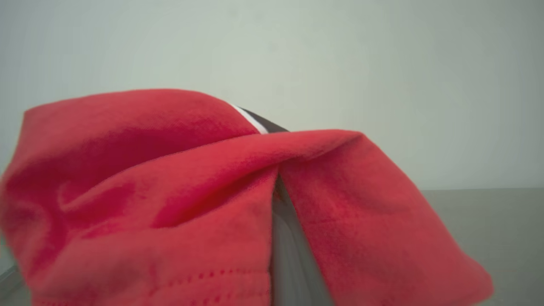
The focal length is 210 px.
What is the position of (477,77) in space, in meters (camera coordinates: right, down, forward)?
(0.480, -0.217, 0.470)

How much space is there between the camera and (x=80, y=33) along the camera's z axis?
0.440 m

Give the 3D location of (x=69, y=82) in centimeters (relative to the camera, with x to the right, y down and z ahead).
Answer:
(-49.0, -21.0, 48.1)

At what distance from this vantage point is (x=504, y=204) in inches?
16.06

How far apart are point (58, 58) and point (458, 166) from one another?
3.449 feet

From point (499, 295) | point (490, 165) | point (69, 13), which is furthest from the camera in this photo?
point (490, 165)

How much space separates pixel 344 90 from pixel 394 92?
4.76 inches

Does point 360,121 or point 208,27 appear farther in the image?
point 360,121

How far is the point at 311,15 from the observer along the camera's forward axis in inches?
16.98

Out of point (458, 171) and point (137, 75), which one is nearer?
point (137, 75)

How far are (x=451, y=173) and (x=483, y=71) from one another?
26.4cm

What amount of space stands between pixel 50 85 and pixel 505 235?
98.6cm

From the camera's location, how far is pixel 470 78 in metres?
0.472

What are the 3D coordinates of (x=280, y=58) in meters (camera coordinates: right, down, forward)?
(0.016, -0.248, 0.466)

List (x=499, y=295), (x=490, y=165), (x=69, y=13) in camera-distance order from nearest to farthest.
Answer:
(x=499, y=295) < (x=69, y=13) < (x=490, y=165)

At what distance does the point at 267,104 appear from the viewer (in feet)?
1.660

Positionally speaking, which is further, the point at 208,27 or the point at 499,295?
the point at 208,27

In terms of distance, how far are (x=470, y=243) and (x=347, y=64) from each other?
409mm

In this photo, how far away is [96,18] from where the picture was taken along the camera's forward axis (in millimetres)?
429

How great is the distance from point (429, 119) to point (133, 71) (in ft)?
2.374

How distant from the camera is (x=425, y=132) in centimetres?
53.0

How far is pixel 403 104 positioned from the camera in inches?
19.73

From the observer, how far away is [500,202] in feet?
1.373
